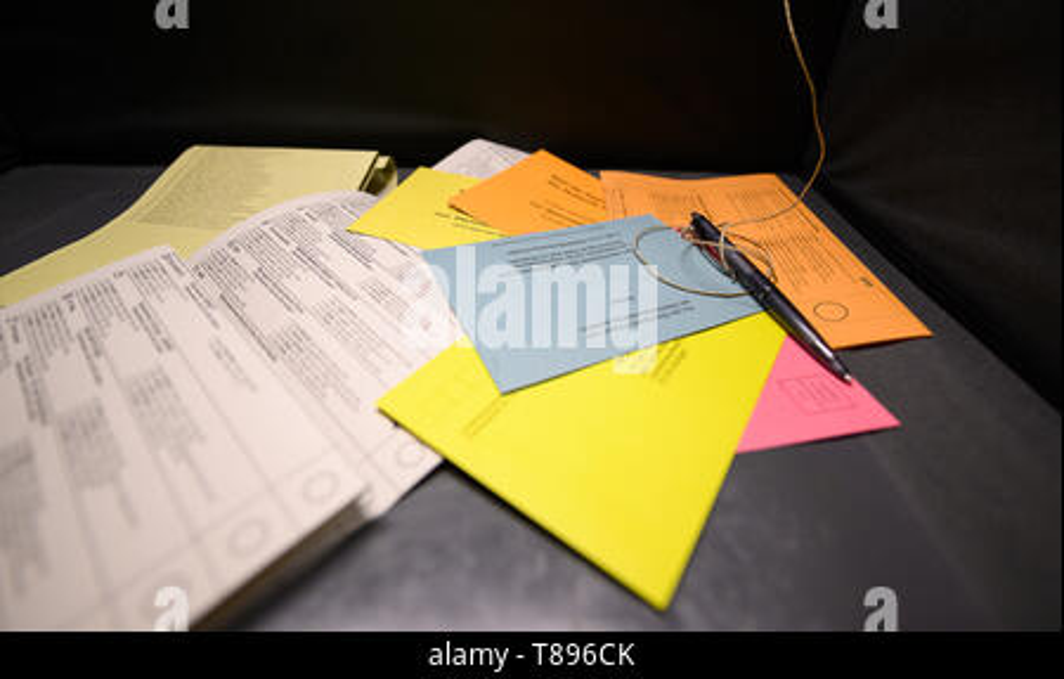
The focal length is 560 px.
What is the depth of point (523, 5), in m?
0.375
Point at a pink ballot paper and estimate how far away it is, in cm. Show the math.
Location: (809, 405)
Opposite edges: (755, 408), (880, 405)
Span in pixels = sqrt((880 - 755)^2 + (408 - 405)^2) = 125 px
Real span ≈ 5.8 cm
Depth = focal length * real span / span in pixels = 560 * 5.8 / 125 = 26.0 cm
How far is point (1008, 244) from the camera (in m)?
0.265
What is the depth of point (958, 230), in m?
0.289
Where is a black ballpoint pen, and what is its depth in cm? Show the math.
Location: (767, 296)
Opposite edges: (691, 214), (850, 382)
Span in pixels = sqrt((850 - 691)^2 + (382 - 214)^2) = 231 px
Real span ≈ 12.1 cm
Depth = focal length * real span / span in pixels = 560 * 12.1 / 231 = 29.3 cm
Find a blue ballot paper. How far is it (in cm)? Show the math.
Location: (580, 296)
Opposite edges: (450, 304), (741, 289)
Span in pixels = sqrt((741 - 450)^2 + (304 - 289)^2) = 291 px
Real span ≈ 15.5 cm
Depth = focal length * real span / span in pixels = 560 * 15.5 / 291 = 29.8 cm
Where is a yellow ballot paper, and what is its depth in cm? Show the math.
Location: (606, 443)
Opposite edges: (388, 415), (738, 438)
Span in pixels = sqrt((738 - 388)^2 + (438 - 415)^2) = 351 px
Real span ≈ 15.2 cm
Depth = focal length * real span / span in pixels = 560 * 15.2 / 351 = 24.3 cm
